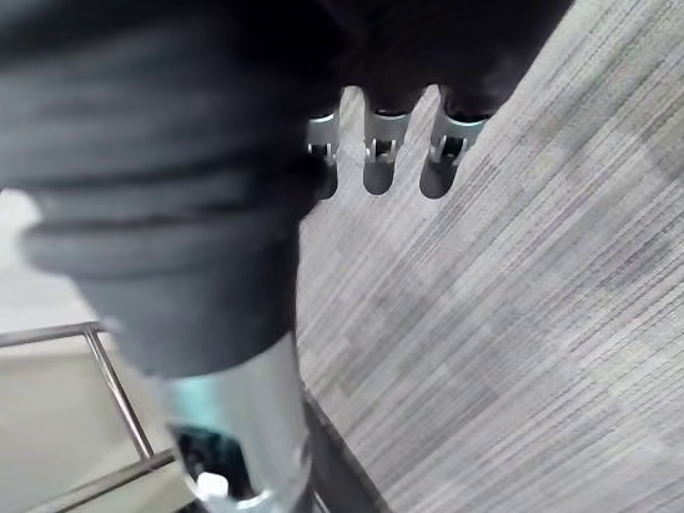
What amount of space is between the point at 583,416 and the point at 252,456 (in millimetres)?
636

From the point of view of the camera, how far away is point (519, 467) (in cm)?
60.4

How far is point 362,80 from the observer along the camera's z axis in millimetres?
83

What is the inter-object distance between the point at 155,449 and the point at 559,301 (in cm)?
94.7

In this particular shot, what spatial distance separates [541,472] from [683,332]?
28.1 centimetres

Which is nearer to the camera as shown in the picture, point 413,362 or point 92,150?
point 92,150

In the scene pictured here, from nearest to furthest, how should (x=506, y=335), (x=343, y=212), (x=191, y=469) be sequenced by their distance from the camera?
(x=191, y=469), (x=506, y=335), (x=343, y=212)

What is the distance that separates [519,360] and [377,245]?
11.77 inches

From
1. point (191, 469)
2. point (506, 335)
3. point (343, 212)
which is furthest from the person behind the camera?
point (343, 212)

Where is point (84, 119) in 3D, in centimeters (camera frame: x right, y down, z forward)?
(-3.1, -1.7, 4.5)

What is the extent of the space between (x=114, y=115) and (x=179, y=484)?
1041 mm

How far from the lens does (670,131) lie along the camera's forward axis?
19.33 inches

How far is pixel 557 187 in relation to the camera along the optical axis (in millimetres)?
558

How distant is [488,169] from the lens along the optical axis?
0.603 meters

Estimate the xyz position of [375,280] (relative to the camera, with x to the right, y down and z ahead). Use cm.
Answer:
(6.2, 4.6, 72.4)

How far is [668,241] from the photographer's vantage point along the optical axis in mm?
498

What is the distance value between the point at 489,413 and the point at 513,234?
29.3cm

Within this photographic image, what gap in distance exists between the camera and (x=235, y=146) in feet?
0.167

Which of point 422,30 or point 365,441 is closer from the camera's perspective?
point 422,30

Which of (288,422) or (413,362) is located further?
(413,362)

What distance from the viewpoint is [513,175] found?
58.5cm

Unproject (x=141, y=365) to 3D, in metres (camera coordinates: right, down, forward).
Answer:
(-0.035, 0.019, 0.063)

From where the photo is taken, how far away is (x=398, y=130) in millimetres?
142
